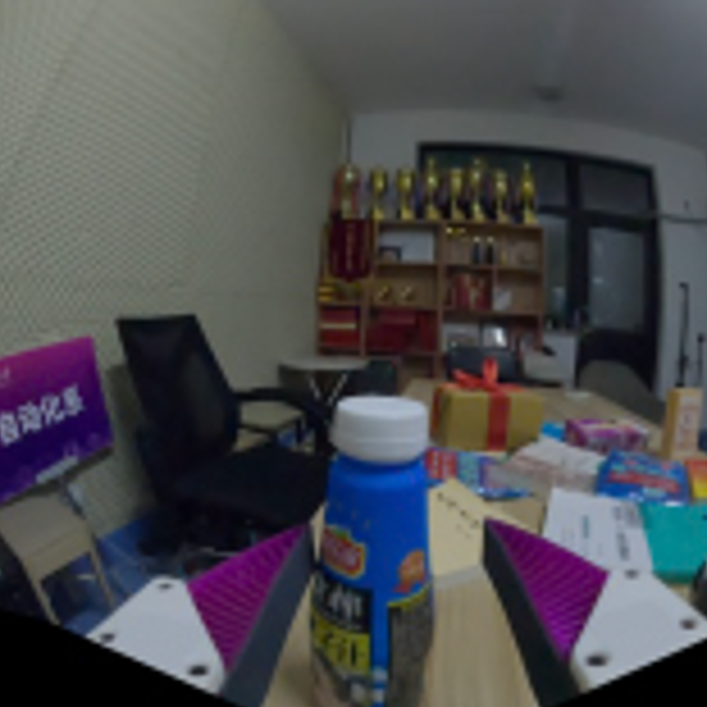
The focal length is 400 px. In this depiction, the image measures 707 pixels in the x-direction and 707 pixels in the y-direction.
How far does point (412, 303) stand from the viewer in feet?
10.53

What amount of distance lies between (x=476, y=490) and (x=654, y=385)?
3.53m

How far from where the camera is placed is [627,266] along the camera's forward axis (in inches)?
117.06

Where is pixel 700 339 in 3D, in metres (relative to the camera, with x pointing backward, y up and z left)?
(-2.426, 0.162, -2.926)

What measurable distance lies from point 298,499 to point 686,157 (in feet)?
15.02

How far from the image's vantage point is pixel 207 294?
6.368 ft

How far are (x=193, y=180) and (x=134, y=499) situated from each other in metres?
1.47

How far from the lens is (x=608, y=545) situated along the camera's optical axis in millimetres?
345

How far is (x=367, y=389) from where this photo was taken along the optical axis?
107.62 inches

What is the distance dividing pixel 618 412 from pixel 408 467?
3.744 feet

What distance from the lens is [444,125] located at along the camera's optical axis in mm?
3243

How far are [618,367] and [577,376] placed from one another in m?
0.54

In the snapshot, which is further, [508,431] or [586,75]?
[586,75]

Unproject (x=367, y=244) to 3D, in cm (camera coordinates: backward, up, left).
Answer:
(-320.7, 90.3, -9.9)

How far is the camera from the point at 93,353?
1.23 m

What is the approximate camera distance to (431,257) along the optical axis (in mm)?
3191

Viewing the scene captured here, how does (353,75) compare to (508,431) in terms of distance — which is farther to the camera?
(353,75)

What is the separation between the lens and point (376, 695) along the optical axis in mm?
150

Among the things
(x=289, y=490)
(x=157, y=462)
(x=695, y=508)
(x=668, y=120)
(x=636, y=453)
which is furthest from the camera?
(x=668, y=120)

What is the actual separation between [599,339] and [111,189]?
3.70m

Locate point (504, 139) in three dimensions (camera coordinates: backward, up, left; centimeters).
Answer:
(-311.8, 201.7, -132.9)

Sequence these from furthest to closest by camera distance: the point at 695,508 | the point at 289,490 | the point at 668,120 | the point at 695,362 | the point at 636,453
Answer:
the point at 695,362 → the point at 668,120 → the point at 289,490 → the point at 636,453 → the point at 695,508

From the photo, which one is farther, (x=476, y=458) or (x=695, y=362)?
(x=695, y=362)
